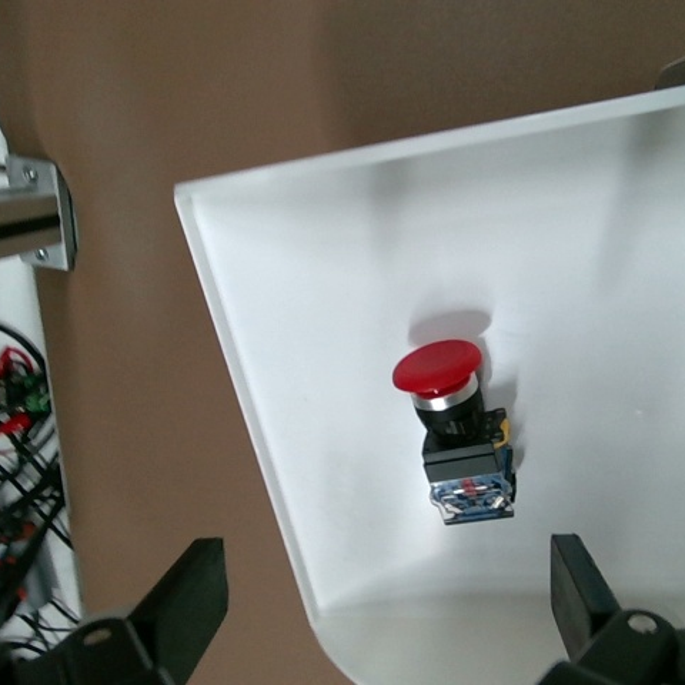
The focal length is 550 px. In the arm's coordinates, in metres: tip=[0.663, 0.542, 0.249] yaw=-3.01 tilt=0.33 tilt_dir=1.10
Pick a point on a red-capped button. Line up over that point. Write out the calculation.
Red-capped button: at (441, 367)
Going straight down, the gripper lands at: (429, 423)
Error right in the image ≈ 0.004 m
Error up in the image ≈ 0.024 m
Image right, in the arm's axes = (cos(yaw), sin(yaw)) = (cos(-3.01), sin(-3.01)) = (-0.991, -0.131)
Image up, in the arm's axes = (-sin(yaw), cos(yaw)) = (0.131, -0.991)
Move = error right * image right + error up * image up = 0.004 * (-0.991, -0.131) + 0.024 * (0.131, -0.991) = (-0.001, -0.024) m
Target = tip + move = (0.663, 0.542) + (-0.001, -0.024) = (0.662, 0.518) m
Length of the move = sqrt((-0.001)^2 + (-0.024)^2) = 0.024 m
Lined up before the move (within 0.02 m)? 0.024 >= 0.02, so no
